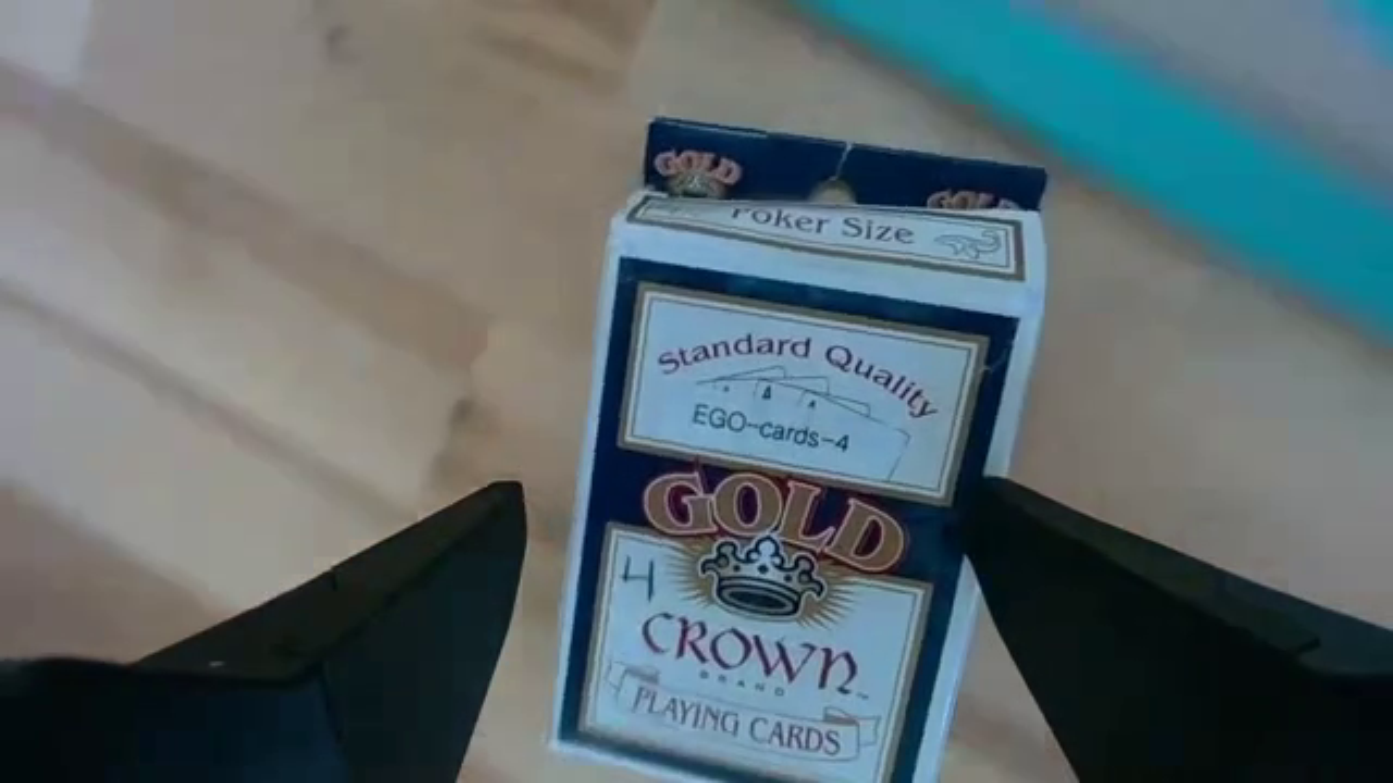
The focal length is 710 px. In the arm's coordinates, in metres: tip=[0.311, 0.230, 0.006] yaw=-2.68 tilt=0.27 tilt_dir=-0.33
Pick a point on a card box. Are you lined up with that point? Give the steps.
Card box: pixel (795, 542)
Spot straight below the gripper: (763, 514)
Offset right in the image: about 0.005 m
Offset up in the image: about -0.001 m
Image right, in the arm's axes = (cos(yaw), sin(yaw)) = (cos(-2.68), sin(-2.68)) = (-0.895, -0.445)
Image up, in the arm's axes = (-sin(yaw), cos(yaw)) = (0.445, -0.895)
Move = offset right * image right + offset up * image up = 0.005 * (-0.895, -0.445) + (-0.001) * (0.445, -0.895) = (-0.005, -0.001) m
New position = tip + move = (0.311, 0.230) + (-0.005, -0.001) = (0.306, 0.229) m
Distance to move = sqrt((-0.005)^2 + (-0.001)^2) = 0.005 m
Lined up (within 0.02 m)? 0.005 < 0.02, so yes
